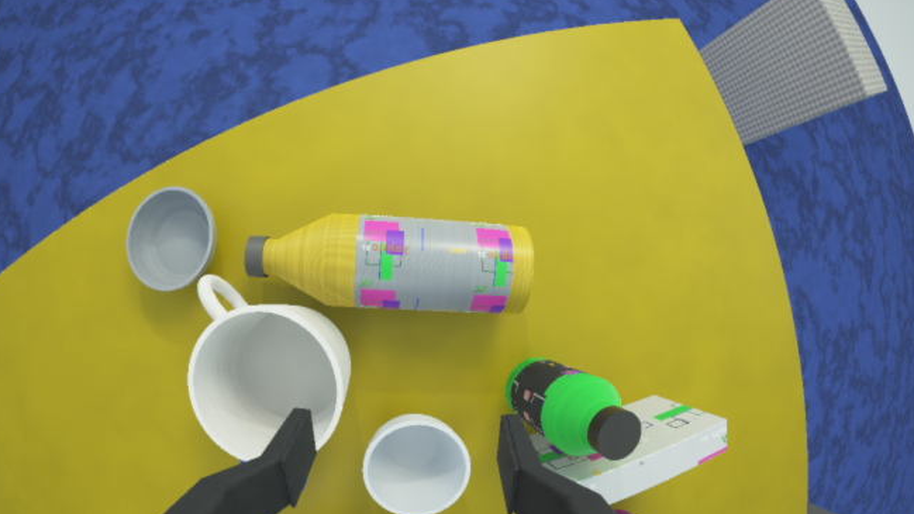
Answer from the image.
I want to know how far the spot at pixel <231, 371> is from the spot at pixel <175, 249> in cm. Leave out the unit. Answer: 11
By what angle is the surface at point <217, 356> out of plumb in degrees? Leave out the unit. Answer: 1
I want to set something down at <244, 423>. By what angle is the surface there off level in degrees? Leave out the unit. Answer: 89
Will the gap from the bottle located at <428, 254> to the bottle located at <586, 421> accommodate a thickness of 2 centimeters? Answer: Yes.
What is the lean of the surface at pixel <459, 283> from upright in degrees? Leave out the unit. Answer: 65
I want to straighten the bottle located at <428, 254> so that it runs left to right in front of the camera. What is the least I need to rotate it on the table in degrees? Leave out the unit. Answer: 3
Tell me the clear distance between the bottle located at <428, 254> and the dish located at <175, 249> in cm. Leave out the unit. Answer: 3
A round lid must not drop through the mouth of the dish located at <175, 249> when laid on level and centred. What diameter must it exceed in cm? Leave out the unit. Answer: 8
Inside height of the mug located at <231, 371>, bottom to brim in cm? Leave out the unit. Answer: 9
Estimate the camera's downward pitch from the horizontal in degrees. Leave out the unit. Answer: 78
